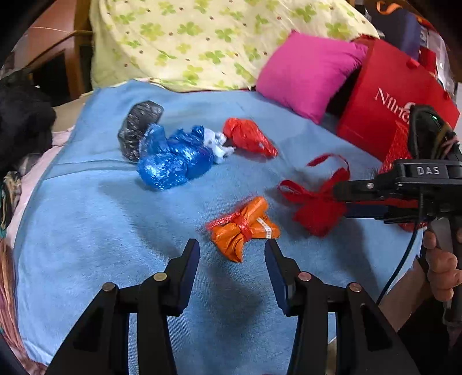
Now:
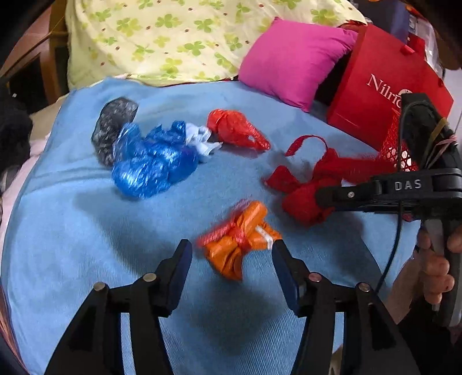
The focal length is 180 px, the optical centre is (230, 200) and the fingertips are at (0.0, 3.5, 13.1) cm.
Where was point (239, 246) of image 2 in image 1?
[241, 232]
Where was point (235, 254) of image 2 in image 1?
[238, 238]
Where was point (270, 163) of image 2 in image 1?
[277, 169]
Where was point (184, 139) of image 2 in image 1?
[202, 141]
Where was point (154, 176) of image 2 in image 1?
[175, 170]
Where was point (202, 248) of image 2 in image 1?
[210, 231]
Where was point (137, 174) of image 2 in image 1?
[160, 167]
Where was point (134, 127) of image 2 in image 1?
[159, 128]
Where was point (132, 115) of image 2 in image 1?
[157, 117]
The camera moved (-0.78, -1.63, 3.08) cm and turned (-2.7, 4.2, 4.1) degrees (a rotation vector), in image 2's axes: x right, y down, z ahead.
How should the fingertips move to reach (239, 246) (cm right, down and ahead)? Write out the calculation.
Match in image 1: (241, 232)
Lens distortion: small
Corrected for the turn = (241, 232) rotated by (2.7, -4.2, -4.1) degrees = (230, 223)
Shift in y = 223 − 246 = -23 px
Pixels from centre = 223 − 200 = 23 px
Depth = (focal length × move down − pixels from centre × move ahead) ÷ shift = (180 × (-1.63) − 23 × 3.08) ÷ (-23) = (-293.4 − 70.84) ÷ (-23) = -364.24 ÷ (-23) = 15.8 cm
Right of the camera = (x − centre x) × depth ÷ focal length = (239 − 230) × 15.8 ÷ 180 = 0.8 cm
Down from the camera = (y − centre y) × depth ÷ focal length = (246 − 200) × 15.8 ÷ 180 = 4.0 cm
From the fingertips = (right, down, depth) − fingertips = (0.8, 4.0, 15.8) − (0.0, 3.5, 13.1) = (0.8, 0.5, 2.7) cm
Between the fingers? no
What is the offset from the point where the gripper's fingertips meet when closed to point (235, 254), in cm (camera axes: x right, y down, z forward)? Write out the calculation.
Match in image 1: (238, 238)
Lens distortion: small
Corrected for the turn = (238, 238) rotated by (2.7, -4.2, -4.1) degrees = (227, 229)
Shift in y = 229 − 254 = -25 px
Pixels from centre = 229 − 200 = 29 px
Depth = (focal length × move down − pixels from centre × move ahead) ÷ shift = (180 × (-1.63) − 29 × 3.08) ÷ (-25) = (-293.4 − 89.32) ÷ (-25) = -382.72 ÷ (-25) = 15.3 cm
Right of the camera = (x − centre x) × depth ÷ focal length = (235 − 230) × 15.3 ÷ 180 = 0.4 cm
Down from the camera = (y − centre y) × depth ÷ focal length = (254 − 200) × 15.3 ÷ 180 = 4.6 cm
From the fingertips = (right, down, depth) − fingertips = (0.4, 4.6, 15.3) − (0.0, 3.5, 13.1) = (0.4, 1.1, 2.2) cm
Between the fingers? no
